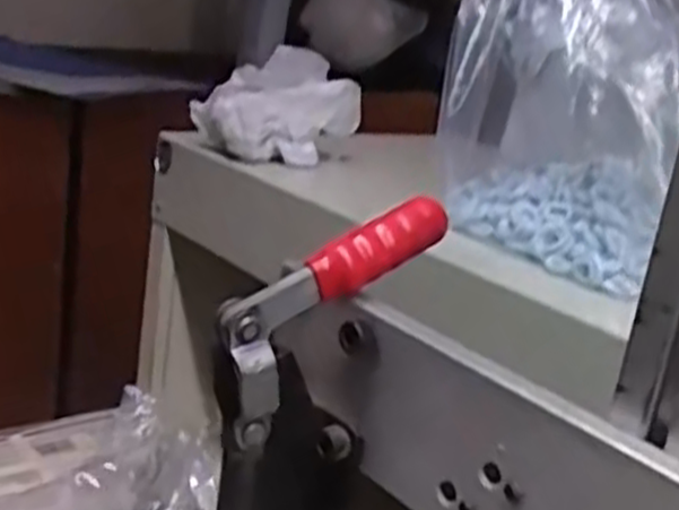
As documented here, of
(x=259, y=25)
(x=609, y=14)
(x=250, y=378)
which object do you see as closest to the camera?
(x=250, y=378)

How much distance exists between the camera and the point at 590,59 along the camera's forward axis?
0.427 meters

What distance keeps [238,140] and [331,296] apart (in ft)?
0.792

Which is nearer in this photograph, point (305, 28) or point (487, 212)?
point (487, 212)

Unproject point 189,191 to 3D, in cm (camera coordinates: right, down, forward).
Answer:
(-10.0, -4.2, 59.0)

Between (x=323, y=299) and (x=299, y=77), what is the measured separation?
26.1 centimetres

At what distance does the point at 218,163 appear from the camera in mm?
540

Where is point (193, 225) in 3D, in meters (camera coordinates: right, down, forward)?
(-0.100, -0.020, 0.607)

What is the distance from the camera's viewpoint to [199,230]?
2.012 feet

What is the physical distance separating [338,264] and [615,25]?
201mm

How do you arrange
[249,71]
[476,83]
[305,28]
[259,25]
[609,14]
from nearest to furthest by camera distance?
1. [609,14]
2. [476,83]
3. [249,71]
4. [259,25]
5. [305,28]

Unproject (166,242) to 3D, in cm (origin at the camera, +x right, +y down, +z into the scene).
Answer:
(-11.9, -0.9, 60.9)

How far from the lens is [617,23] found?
1.382ft

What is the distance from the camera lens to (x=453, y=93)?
45.8 cm

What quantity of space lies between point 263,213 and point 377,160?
0.305 ft

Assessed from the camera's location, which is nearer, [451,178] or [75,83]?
[451,178]

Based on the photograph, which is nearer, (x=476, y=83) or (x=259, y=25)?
(x=476, y=83)

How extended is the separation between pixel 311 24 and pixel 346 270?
174.4cm

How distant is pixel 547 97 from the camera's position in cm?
49.1

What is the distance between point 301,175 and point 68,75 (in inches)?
65.78

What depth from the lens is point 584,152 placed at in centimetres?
52.3

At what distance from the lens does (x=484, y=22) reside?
1.510 ft

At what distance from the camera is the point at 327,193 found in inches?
24.66
